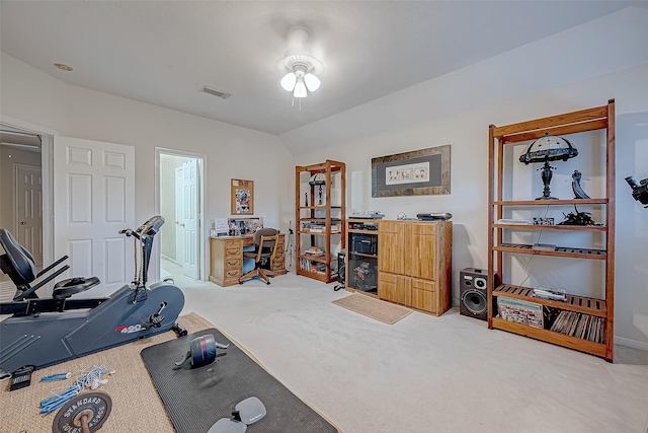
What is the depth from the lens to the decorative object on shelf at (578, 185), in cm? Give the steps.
Opposite edges: (575, 169), (586, 199)
Physical span across the view ≈ 28.2 cm
Span in the image = sqrt((586 - 575)^2 + (199 - 169)^2) = 32 px
Focal length ≈ 270 px
Depth = focal length * physical span / span in the image = 270 * 28.2 / 32 = 237.9 cm
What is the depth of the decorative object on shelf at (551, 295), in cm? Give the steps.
Opposite edges: (532, 292), (566, 296)
Physical span across the view ≈ 32.0 cm
Span in the image = sqrt((566 - 532)^2 + (296 - 292)^2) = 34 px
Depth = focal length * physical span / span in the image = 270 * 32.0 / 34 = 254.1 cm
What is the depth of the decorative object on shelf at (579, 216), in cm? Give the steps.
Opposite edges: (558, 223), (601, 224)
Physical span across the view ≈ 39.5 cm
Span in the image = sqrt((601 - 558)^2 + (224 - 223)^2) = 43 px
Depth = focal length * physical span / span in the image = 270 * 39.5 / 43 = 248.0 cm
